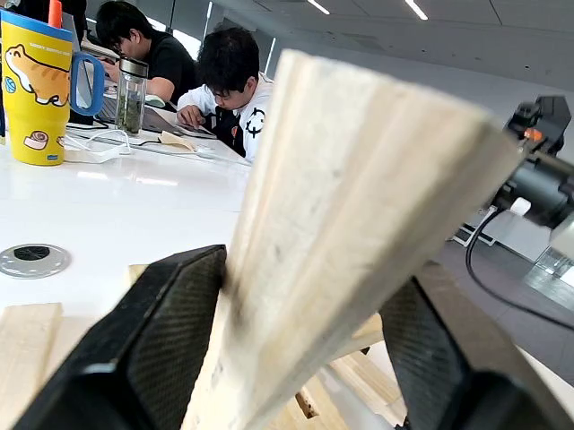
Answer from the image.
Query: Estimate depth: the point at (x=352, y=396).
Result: 26.0 centimetres
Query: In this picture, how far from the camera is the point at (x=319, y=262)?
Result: 6.2 centimetres
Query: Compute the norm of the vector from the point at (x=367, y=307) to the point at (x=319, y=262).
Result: 1.5 centimetres
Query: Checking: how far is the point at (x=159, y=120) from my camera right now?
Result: 97.3 centimetres
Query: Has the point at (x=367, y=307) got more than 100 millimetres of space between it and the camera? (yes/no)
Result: no
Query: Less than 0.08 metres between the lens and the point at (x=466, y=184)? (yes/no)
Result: yes
